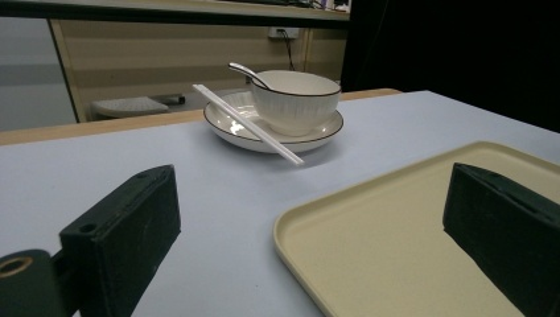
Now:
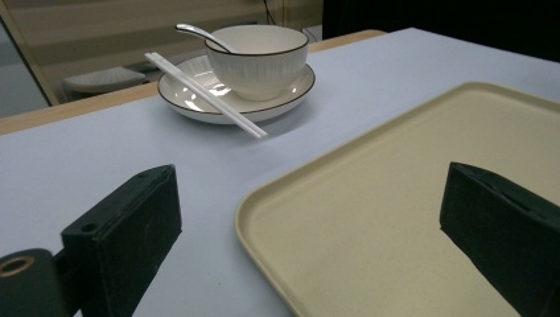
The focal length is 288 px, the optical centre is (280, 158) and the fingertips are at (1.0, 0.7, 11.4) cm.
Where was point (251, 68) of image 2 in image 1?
[291, 105]
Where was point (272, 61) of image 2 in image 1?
[310, 102]
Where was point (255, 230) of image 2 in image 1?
[289, 244]
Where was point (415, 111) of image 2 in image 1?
[432, 160]
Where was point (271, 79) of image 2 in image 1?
[306, 118]
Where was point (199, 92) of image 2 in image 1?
[241, 121]
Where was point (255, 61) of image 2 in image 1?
[295, 100]
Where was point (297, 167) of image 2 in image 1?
[328, 194]
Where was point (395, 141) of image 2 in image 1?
[415, 184]
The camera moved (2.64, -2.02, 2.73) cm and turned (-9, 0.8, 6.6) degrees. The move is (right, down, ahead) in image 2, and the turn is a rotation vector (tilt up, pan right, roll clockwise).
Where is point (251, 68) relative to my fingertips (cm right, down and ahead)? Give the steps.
Match in image 1: (291, 105)
Lens distortion: small
Without the rotation = (291, 105) rotated by (9, -0.8, -6.6) degrees = (278, 56)
Disparity in x = 278 - 251 = 27 px
Pixels from centre = 278 - 280 = -2 px
Depth = (focal length * move right - pixels from centre * move ahead) / disparity = (288 * 2.64 - (-2) * 2.73) / 27 = (760.32 - (-5.46)) / 27 = 765.78 / 27 = 28.4 cm
Right of the camera ≈ -2.8 cm
Down from the camera ≈ -9.0 cm
Offset = (right, down, depth) - fingertips = (-2.8, -9.0, 28.4) - (1.0, 0.7, 11.4) = (-3.8, -9.7, 17.0) cm
Between the fingers? no
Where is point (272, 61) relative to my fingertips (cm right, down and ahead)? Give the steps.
Match in image 1: (310, 102)
Lens distortion: small
Without the rotation = (310, 102) rotated by (9, -0.8, -6.6) degrees = (298, 50)
Disparity in x = 298 - 272 = 26 px
Pixels from centre = 298 - 280 = 18 px
Depth = (focal length * move right - pixels from centre * move ahead) / disparity = (288 * 2.64 - 18 * 2.73) / 26 = (760.32 - 49.14) / 26 = 711.18 / 26 = 27.4 cm
Right of the camera = (x - centre x) * depth / focal length = (272 - 280) * 27.4 / 288 = -0.8 cm
Down from the camera = (y - centre y) * depth / focal length = (61 - 158) * 27.4 / 288 = -9.2 cm
Offset = (right, down, depth) - fingertips = (-0.8, -9.2, 27.4) - (1.0, 0.7, 11.4) = (-1.8, -9.9, 16.0) cm
Between the fingers? no
